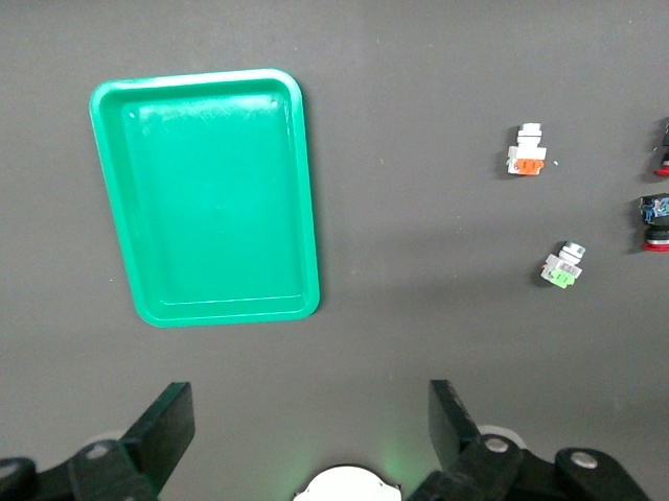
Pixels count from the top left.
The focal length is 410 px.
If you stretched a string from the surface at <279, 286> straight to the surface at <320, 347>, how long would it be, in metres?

Estimated: 0.116 m.

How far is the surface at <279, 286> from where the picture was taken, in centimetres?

The surface at <279, 286> sits about 59.2 cm away.

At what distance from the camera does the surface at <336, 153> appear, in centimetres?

It's about 53.8 cm away.

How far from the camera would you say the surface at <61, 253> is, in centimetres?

The surface at <61, 253> sits about 58.0 cm away.

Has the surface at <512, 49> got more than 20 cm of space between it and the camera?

Yes

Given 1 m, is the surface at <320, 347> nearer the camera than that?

Yes

